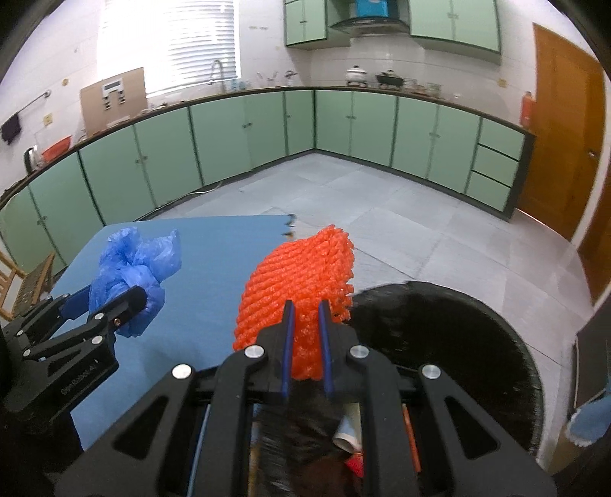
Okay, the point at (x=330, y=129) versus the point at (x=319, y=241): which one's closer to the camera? The point at (x=319, y=241)
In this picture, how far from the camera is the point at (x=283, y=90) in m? 1.75 metres
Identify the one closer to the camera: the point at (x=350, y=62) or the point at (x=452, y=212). The point at (x=452, y=212)
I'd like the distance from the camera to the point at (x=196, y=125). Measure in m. 1.39 metres
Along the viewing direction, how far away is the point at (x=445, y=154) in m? 1.48 metres
